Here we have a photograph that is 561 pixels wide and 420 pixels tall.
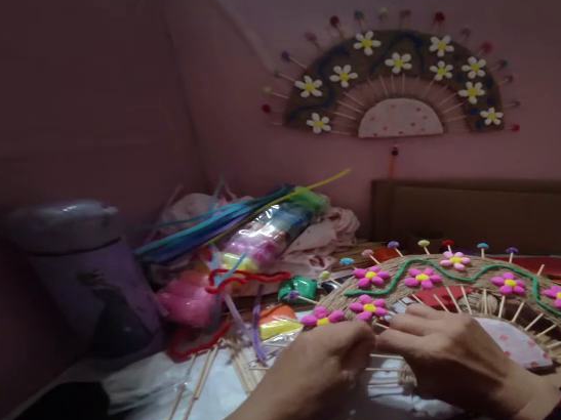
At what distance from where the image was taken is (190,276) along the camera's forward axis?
1.457 ft

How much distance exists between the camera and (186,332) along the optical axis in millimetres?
435

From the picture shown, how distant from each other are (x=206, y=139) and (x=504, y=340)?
603 mm

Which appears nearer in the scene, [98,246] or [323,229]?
[98,246]

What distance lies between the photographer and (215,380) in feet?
1.148

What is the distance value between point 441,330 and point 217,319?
29.2 cm

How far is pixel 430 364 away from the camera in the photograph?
0.654 ft

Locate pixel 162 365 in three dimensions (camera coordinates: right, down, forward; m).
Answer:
(-0.114, 0.216, 0.378)

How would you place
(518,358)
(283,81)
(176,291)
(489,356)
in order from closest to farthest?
1. (489,356)
2. (518,358)
3. (176,291)
4. (283,81)

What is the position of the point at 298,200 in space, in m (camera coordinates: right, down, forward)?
(0.033, -0.020, 0.563)

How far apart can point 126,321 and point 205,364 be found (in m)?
0.098

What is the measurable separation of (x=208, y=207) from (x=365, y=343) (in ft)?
1.178

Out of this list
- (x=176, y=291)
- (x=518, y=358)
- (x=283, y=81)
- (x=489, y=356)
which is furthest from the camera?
(x=283, y=81)

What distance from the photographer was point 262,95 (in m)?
0.571

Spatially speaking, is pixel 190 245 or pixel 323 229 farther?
pixel 323 229

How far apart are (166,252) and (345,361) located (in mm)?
273

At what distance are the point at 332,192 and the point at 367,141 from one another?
0.137m

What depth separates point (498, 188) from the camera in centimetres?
53.8

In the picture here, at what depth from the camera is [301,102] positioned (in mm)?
553

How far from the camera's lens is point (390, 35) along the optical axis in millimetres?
481

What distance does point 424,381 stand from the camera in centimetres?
20.8

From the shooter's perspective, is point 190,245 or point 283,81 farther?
point 283,81

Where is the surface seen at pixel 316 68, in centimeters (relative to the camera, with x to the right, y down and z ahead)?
(6.1, -28.9, 52.9)
